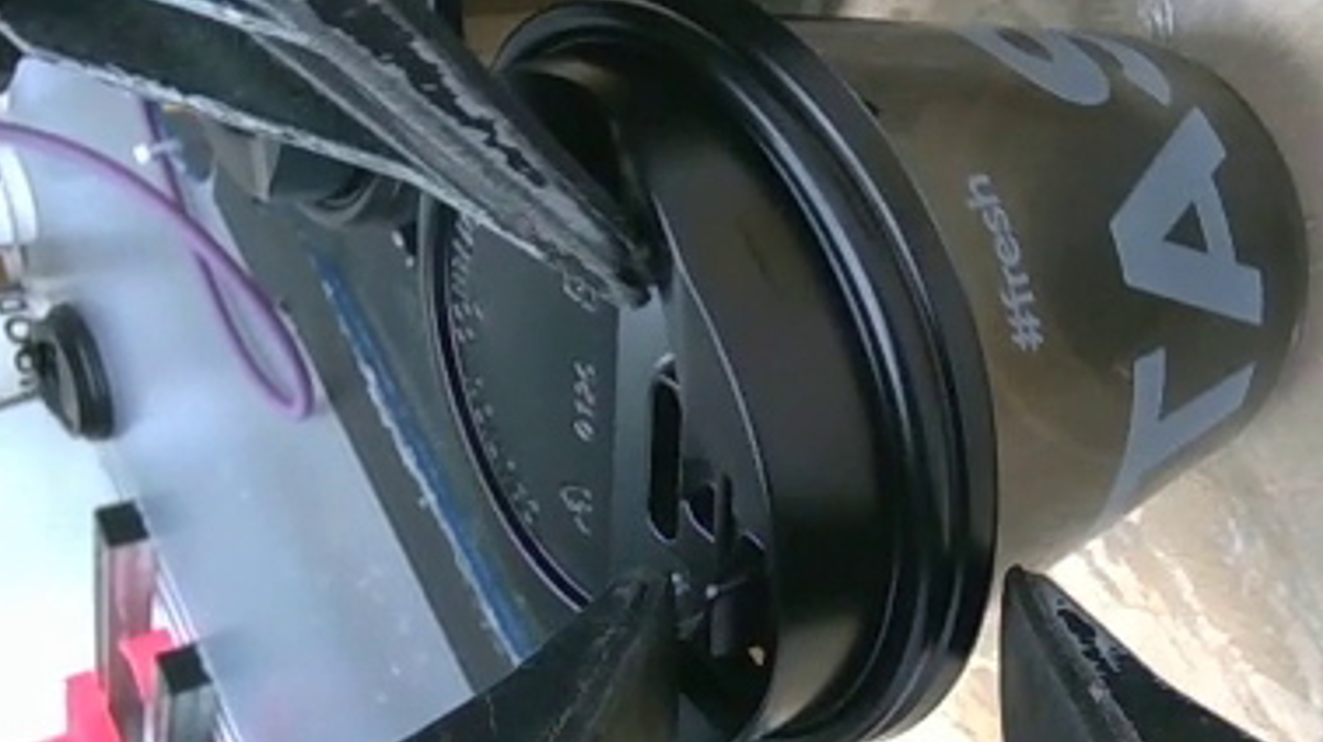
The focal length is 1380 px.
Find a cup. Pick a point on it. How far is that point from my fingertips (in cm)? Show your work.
Where the fingertips would meet: at (844, 600), depth ~ 14.9 cm
Cup: at (981, 271), depth ~ 13.9 cm
Ahead = object depth - fingertip depth = 13.9 - 14.9 = -1.0 cm
Right of the fingertips ~ 1.4 cm
Down from the fingertips ~ -3.4 cm
Distance = sqrt(ahead**2 + right**2 + down**2) = sqrt((-1.0)**2 + 1.4**2 + (-3.4)**2) = 3.8 cm
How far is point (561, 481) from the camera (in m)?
0.160
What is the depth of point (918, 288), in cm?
12.9
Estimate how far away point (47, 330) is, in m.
0.868
